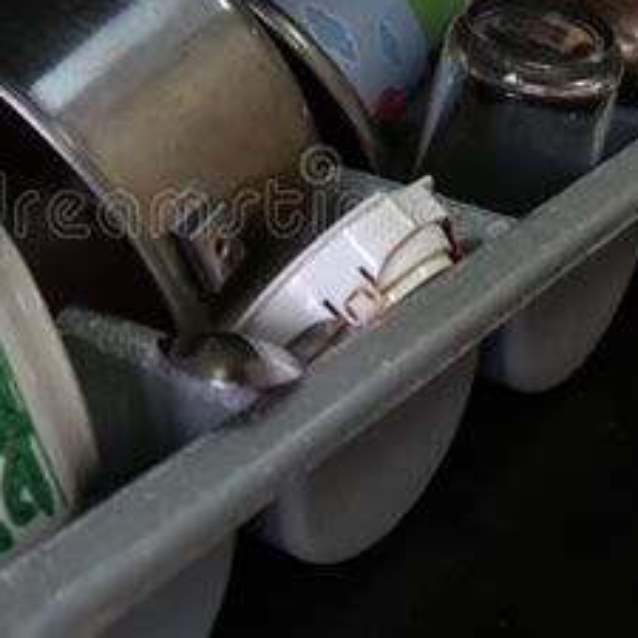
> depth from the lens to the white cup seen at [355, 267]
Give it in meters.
0.651 meters
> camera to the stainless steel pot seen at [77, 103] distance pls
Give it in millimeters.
660 millimeters
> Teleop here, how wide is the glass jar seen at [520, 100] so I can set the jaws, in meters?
0.067 meters
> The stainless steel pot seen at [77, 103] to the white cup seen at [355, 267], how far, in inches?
4.1 inches
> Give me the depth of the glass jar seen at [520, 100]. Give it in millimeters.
740 millimeters
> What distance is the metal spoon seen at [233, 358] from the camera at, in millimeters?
612 millimeters
